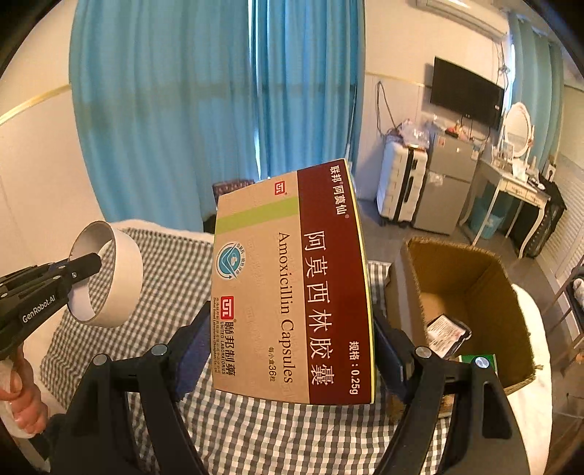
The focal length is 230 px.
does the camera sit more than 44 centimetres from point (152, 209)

yes

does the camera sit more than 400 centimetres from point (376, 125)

no

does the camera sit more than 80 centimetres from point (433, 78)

yes

